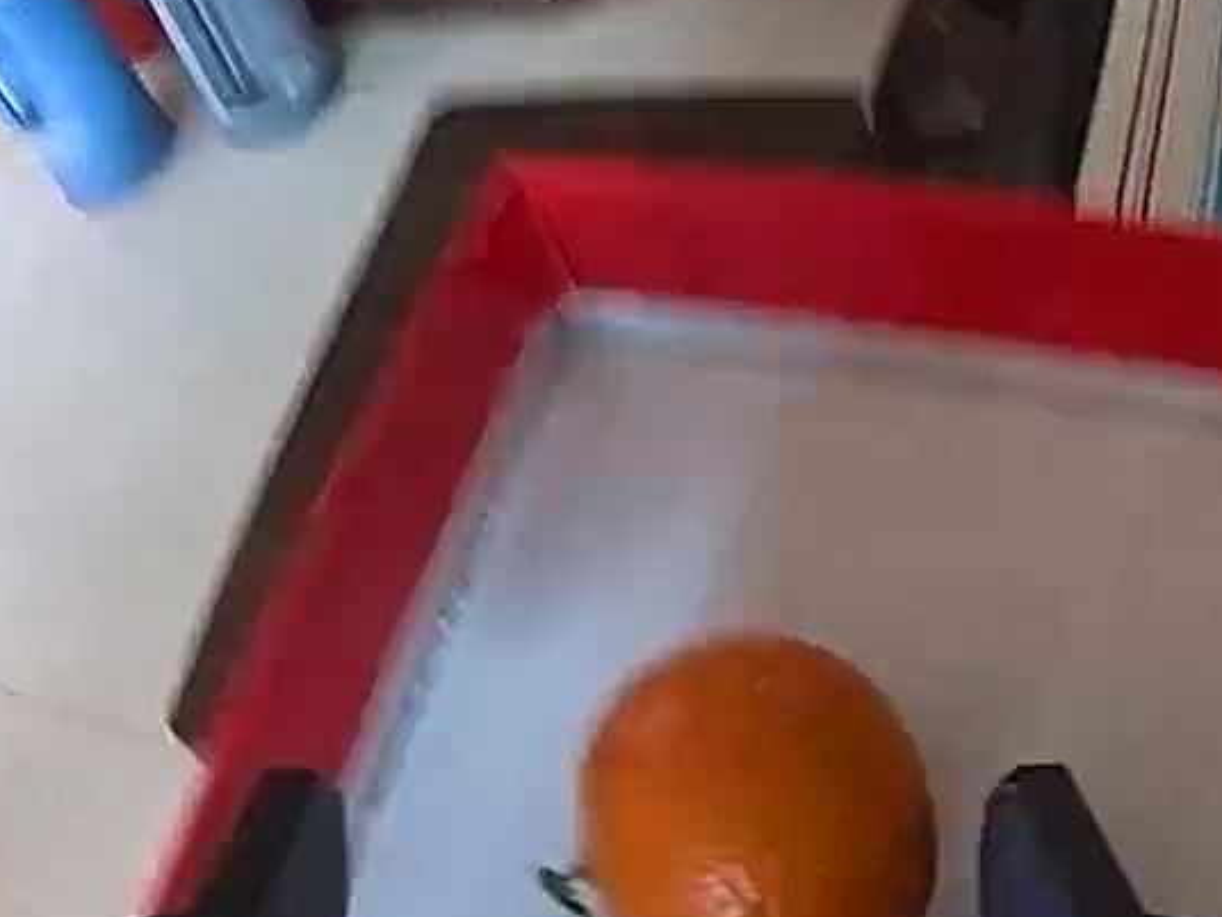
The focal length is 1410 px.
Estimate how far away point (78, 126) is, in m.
1.421
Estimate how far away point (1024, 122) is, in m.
0.205
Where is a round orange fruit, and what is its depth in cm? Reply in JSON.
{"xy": [753, 792], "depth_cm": 10.9}
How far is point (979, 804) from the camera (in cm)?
13.7
